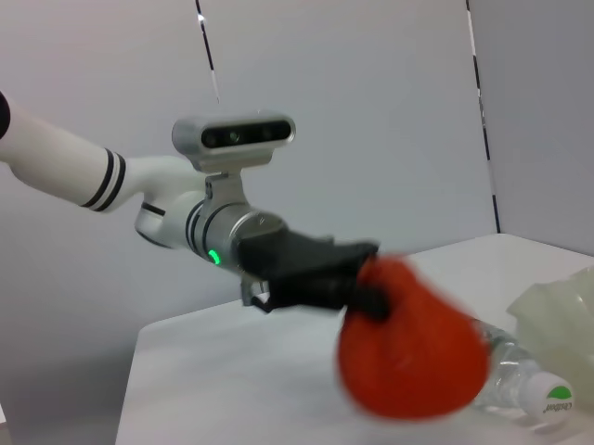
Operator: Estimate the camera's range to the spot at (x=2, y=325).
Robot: about 81.4 centimeters
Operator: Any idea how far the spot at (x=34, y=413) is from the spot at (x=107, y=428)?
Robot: about 10.7 centimeters
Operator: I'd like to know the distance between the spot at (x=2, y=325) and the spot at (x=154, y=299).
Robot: about 21.2 centimeters
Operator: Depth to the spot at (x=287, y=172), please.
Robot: about 87.6 centimeters
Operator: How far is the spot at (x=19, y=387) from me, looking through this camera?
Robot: about 83.3 centimeters
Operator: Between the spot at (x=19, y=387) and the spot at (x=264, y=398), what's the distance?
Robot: about 48.8 centimeters
